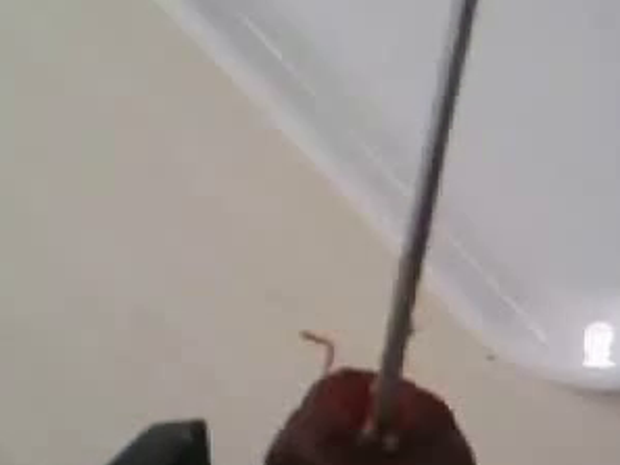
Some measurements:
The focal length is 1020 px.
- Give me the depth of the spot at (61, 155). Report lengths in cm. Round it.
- Its depth is about 29 centimetres.
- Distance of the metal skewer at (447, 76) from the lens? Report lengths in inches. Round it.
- The depth is 8 inches.
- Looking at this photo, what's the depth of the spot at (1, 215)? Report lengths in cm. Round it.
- Somewhere near 31 centimetres.
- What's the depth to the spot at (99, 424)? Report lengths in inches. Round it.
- It's roughly 14 inches from the lens.
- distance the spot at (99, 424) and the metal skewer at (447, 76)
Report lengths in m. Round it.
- It's about 0.19 metres.
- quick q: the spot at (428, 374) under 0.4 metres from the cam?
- Yes
